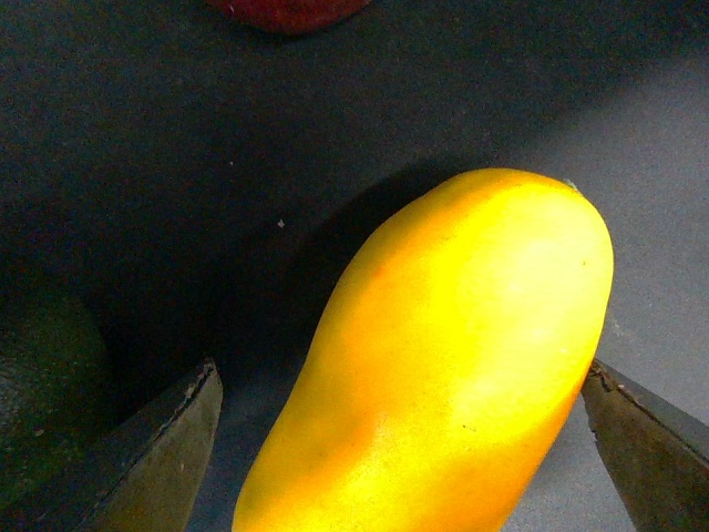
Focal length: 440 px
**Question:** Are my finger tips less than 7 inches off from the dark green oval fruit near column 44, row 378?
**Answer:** yes

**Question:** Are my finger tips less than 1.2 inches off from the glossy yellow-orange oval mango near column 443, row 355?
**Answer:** yes

